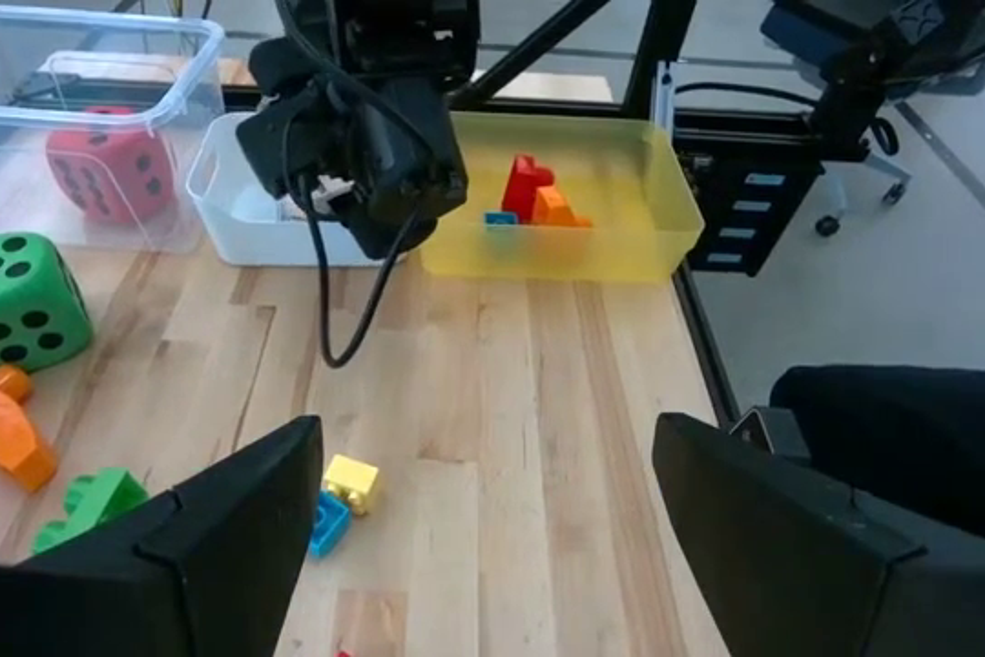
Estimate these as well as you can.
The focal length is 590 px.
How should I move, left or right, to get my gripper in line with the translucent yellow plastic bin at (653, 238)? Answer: Right
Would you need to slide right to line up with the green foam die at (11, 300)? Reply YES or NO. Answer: NO
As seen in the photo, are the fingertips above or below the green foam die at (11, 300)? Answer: Below
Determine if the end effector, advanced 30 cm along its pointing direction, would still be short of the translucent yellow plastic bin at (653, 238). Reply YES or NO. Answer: YES
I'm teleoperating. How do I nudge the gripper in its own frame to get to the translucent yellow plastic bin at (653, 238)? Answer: Right 17.2 cm, down 4.1 cm, forward 41.1 cm
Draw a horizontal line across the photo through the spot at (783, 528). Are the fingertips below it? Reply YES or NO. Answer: NO
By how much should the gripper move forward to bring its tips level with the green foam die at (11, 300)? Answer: Roughly 30.0 cm
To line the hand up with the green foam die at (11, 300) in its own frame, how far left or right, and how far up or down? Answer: Left 31.5 cm, down 6.3 cm
